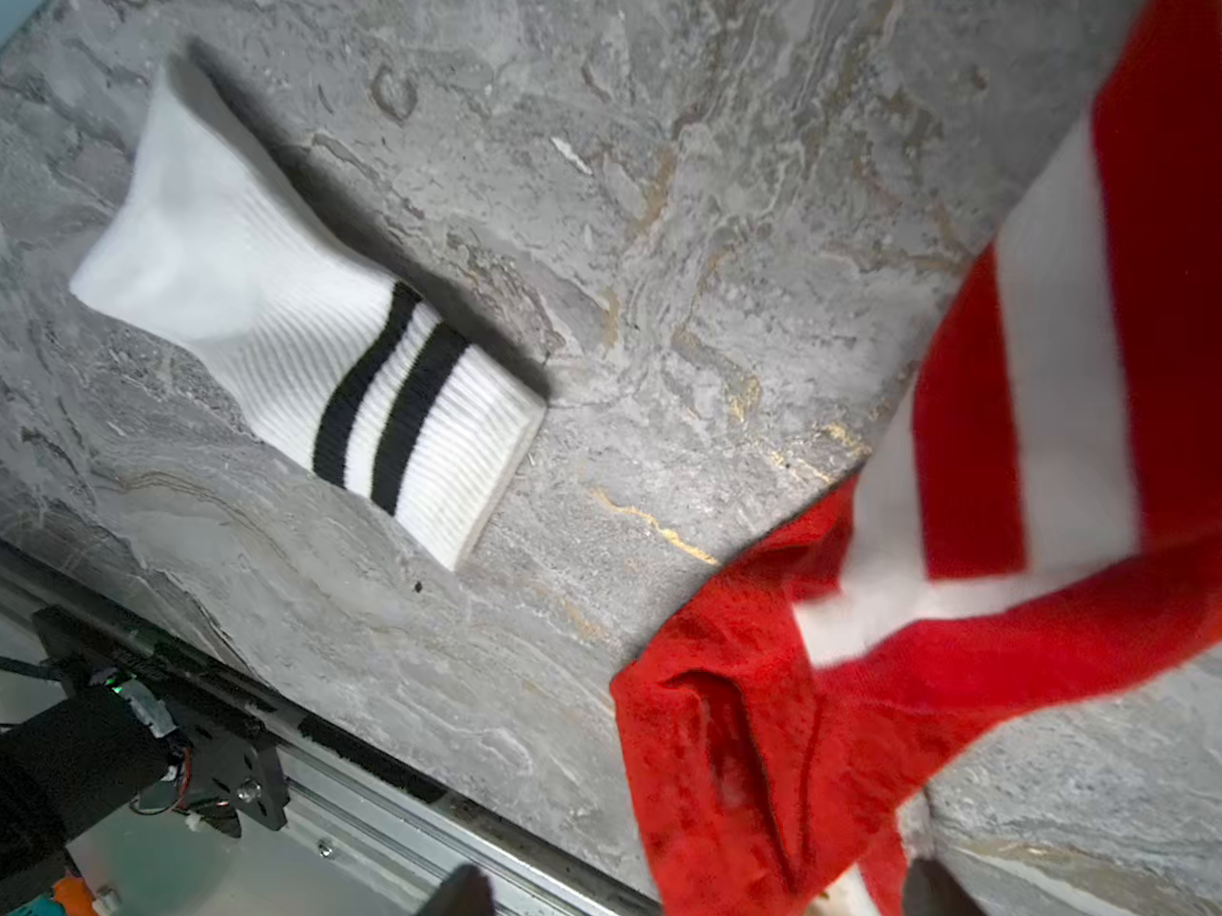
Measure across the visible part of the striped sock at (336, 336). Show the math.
True size ≈ 14.3 cm
Edges: (132, 179), (512, 471)
Apparent size = √((512 − 132)² + (471 − 179)²) = 479 px
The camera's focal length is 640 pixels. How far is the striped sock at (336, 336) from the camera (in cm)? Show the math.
Distance = focal length × true size ÷ apparent size = 640 × 14.3 ÷ 479 = 19.1 cm
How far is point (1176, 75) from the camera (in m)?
0.095
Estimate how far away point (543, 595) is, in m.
0.211
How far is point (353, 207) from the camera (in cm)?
18.0
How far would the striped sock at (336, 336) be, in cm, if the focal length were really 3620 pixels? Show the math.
Distance = focal length × true size ÷ apparent size = 3620 × 14.3 ÷ 479 = 108.1 cm
